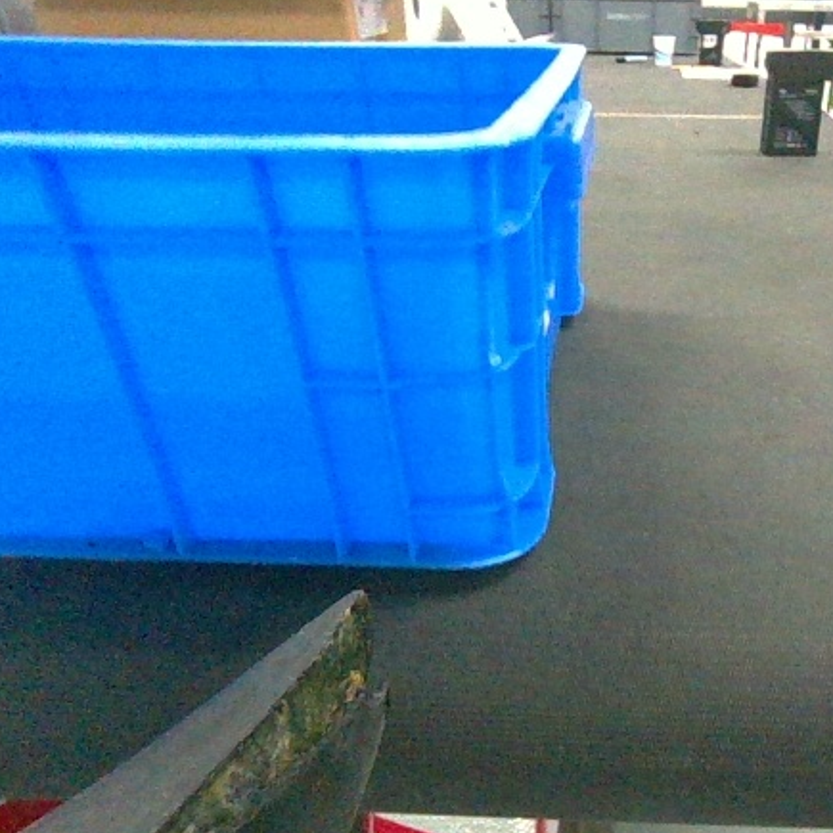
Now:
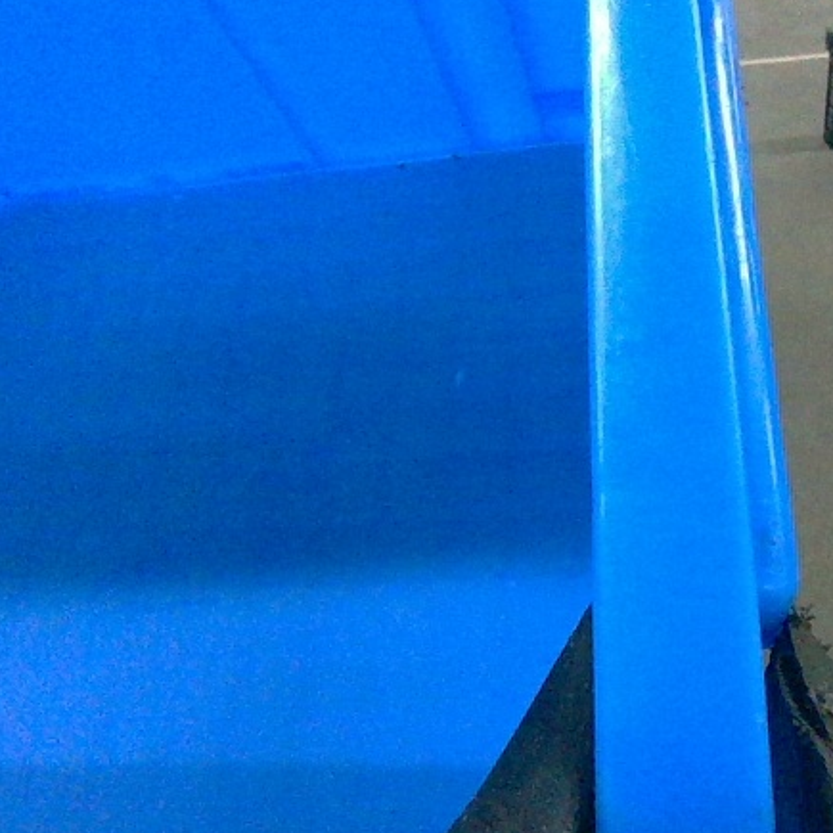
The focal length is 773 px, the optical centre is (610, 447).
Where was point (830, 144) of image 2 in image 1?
[764, 152]
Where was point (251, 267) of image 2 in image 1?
out of view
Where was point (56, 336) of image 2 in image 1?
out of view
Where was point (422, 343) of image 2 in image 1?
out of view
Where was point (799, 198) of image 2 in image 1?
[733, 174]
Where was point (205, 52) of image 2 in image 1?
out of view
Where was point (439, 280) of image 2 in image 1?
out of view
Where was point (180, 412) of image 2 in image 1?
out of view
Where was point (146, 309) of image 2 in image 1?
out of view
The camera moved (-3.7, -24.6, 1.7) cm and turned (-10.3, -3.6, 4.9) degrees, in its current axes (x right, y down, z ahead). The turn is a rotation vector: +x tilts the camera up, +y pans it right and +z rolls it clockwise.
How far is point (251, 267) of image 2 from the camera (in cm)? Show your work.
In image 1: out of view, so can't triangulate
Estimated depth ≈ 29.2 cm
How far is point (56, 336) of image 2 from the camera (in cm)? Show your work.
In image 1: out of view, so can't triangulate
Estimated depth ≈ 29.3 cm
